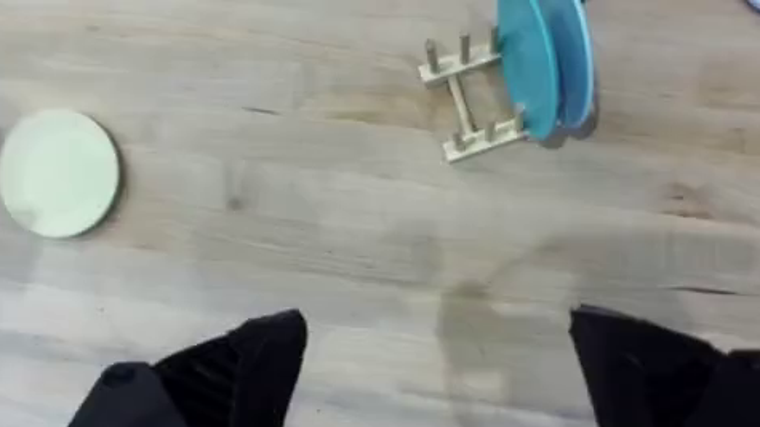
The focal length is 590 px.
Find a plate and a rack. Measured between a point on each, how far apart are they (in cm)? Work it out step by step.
Plate: pixel (58, 173), depth ~ 52.7 cm
Rack: pixel (466, 109), depth ~ 48.7 cm
Gap in the image plane ~ 36.9 cm
Depth gap = 52.7 - 48.7 = 4.0 cm
Distance = sqrt(gap in the image plane**2 + depth gap**2) = sqrt(36.9**2 + 4.0**2) = 37.1 cm
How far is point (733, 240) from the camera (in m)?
0.476
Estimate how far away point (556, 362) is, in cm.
49.0
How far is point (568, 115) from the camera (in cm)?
42.0
